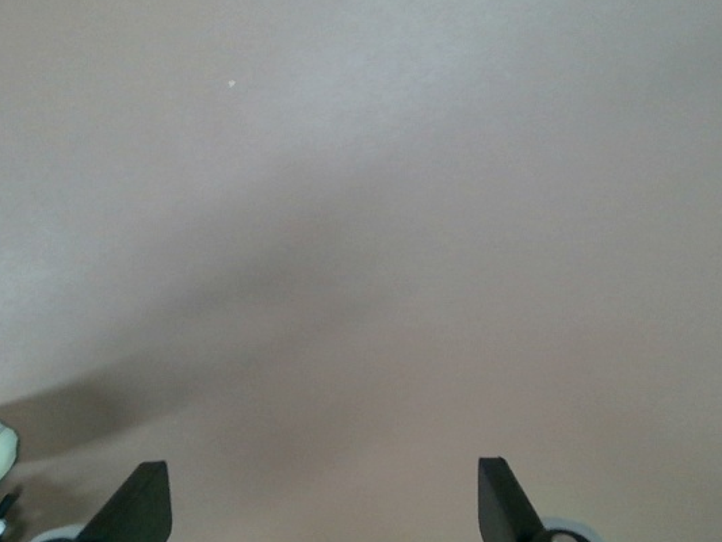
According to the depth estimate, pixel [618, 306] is 59 cm from the camera.
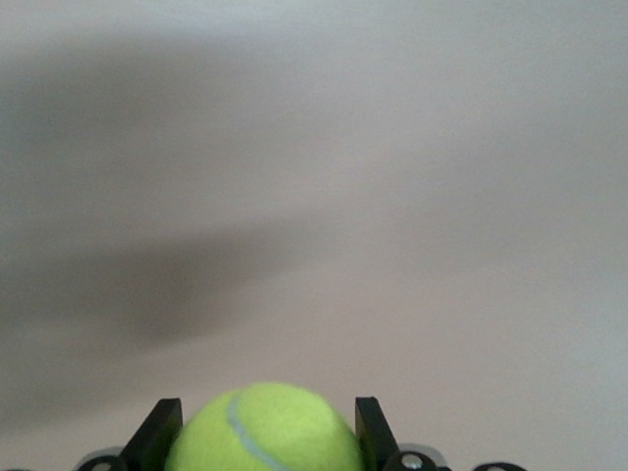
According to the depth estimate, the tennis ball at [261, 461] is 11 cm from the camera.
